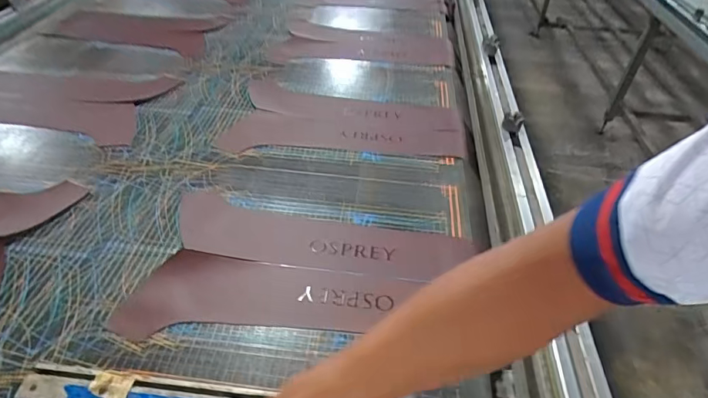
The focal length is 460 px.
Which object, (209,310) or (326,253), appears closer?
(209,310)

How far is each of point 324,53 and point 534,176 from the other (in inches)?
25.60

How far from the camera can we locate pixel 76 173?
2.581 ft

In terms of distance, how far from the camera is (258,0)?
164.4cm

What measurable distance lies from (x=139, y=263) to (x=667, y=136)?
2294mm

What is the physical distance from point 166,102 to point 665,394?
1456mm

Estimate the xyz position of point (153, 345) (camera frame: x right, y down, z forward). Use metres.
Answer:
(-0.244, 0.177, 0.553)

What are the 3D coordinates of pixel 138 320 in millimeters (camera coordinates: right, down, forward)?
(-268, 151, 567)

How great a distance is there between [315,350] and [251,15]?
125.0cm

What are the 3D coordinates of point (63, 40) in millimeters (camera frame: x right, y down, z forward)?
(-766, -418, 1203)

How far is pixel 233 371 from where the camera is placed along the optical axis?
53.1 cm

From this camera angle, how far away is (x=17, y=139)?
846 millimetres

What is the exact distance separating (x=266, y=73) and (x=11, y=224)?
0.63 m

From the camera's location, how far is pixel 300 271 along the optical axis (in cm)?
64.1

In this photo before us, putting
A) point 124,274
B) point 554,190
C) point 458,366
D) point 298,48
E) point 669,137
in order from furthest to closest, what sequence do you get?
point 669,137, point 554,190, point 298,48, point 124,274, point 458,366

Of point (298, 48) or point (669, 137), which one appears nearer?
point (298, 48)

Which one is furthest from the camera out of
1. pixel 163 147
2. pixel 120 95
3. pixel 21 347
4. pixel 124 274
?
pixel 120 95

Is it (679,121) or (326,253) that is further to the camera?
(679,121)

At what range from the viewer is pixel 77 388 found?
483mm

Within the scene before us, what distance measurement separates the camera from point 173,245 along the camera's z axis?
0.67 metres

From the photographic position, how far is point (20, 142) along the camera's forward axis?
0.84m

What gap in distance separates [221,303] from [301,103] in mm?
558

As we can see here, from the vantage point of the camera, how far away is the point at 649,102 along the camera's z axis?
2.15 meters
